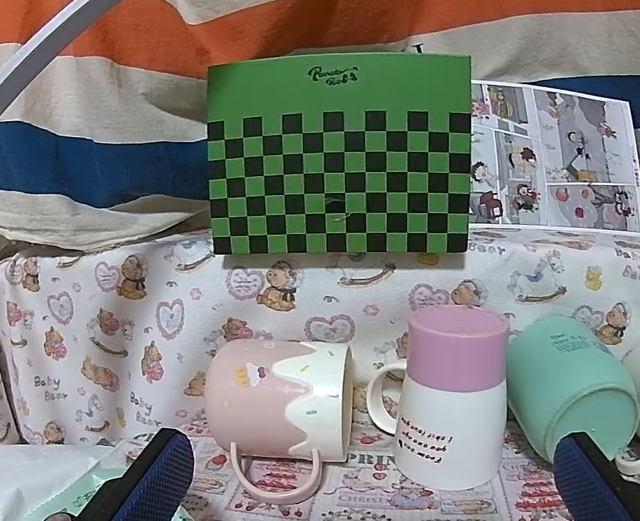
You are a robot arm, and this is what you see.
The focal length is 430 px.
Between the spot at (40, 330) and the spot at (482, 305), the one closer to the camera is the spot at (482, 305).
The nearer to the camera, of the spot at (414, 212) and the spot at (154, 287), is the spot at (414, 212).
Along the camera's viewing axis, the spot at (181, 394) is 32 centimetres out.
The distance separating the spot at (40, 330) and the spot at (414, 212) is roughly 37 centimetres.
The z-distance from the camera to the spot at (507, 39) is 37 centimetres.
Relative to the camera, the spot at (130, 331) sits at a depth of 34 centimetres.
